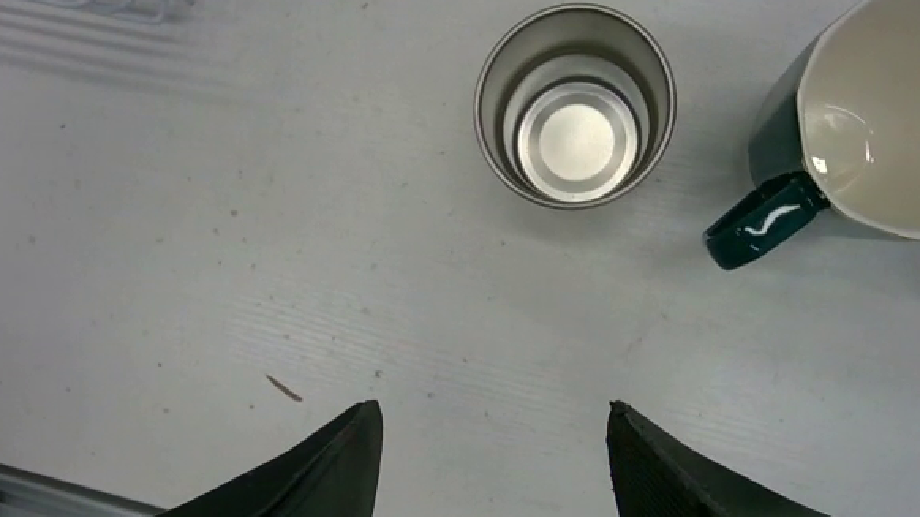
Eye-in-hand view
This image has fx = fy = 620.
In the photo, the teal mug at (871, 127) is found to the right of the gripper.
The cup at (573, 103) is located 212 mm from the end effector's fingertips.
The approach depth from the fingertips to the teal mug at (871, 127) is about 154 mm.
